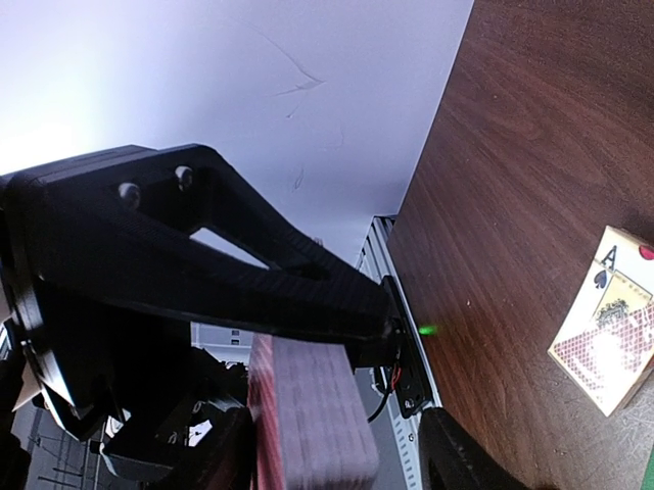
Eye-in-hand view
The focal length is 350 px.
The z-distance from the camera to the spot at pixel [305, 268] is 0.083 metres.
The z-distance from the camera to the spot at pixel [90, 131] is 0.410 metres.
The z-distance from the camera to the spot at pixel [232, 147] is 0.466 metres.
